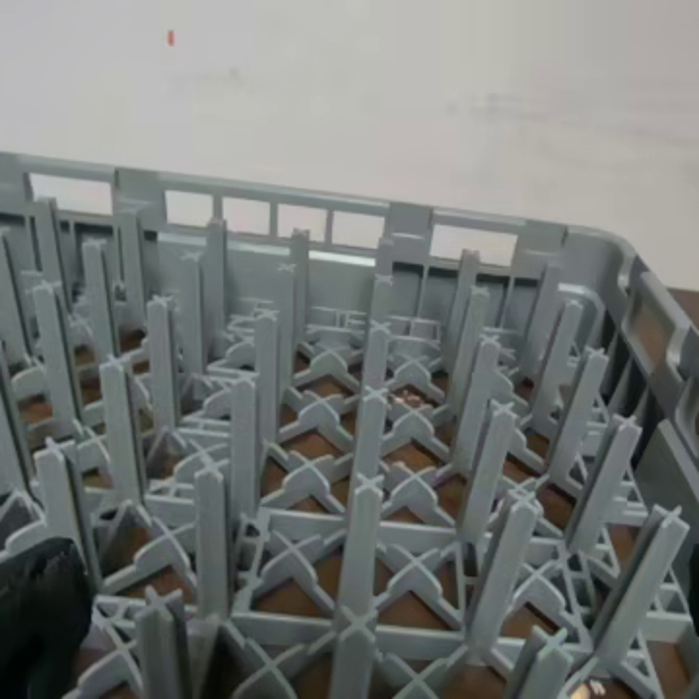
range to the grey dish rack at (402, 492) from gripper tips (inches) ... 8.8
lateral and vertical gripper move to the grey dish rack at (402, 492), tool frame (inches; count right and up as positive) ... 0.4, -5.1
